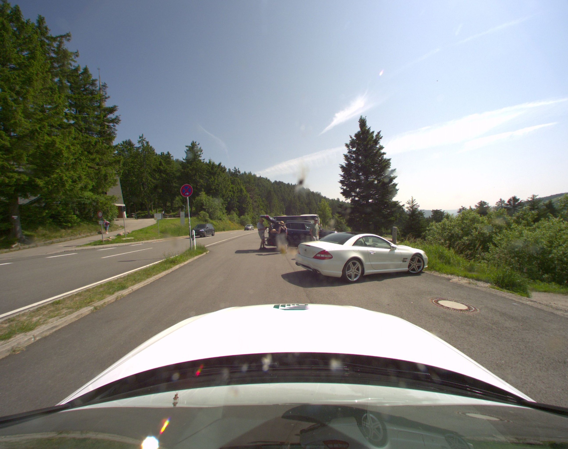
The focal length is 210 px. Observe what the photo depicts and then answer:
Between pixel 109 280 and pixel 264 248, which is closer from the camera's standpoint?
pixel 109 280

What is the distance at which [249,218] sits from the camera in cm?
7369

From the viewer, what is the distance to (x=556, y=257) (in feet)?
30.6

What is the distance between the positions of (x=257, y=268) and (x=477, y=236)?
19.0m

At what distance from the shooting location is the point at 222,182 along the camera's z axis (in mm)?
60072

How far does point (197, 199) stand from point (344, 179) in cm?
3917

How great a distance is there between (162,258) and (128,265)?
1.60m

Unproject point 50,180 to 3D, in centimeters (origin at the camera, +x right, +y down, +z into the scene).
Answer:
(-1829, -328, 1635)

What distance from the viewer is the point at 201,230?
981 inches

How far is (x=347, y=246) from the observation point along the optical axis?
5698mm

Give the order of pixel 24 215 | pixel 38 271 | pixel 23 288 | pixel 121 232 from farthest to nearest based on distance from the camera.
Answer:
1. pixel 121 232
2. pixel 24 215
3. pixel 38 271
4. pixel 23 288

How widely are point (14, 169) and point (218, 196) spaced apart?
43760mm

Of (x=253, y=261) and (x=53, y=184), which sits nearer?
(x=253, y=261)

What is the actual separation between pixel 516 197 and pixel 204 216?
359 ft

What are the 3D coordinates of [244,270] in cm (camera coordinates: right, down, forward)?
(-139, 150, 687)

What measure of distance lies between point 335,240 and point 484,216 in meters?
21.0

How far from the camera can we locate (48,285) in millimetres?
5372

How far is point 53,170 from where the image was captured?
16859mm

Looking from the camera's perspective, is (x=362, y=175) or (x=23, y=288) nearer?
(x=23, y=288)

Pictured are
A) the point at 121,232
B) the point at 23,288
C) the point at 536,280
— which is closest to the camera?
the point at 23,288

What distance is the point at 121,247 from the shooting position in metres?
15.6

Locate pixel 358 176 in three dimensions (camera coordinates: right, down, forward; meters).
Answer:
(6.34, -4.10, 19.02)

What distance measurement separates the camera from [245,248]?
1280 cm
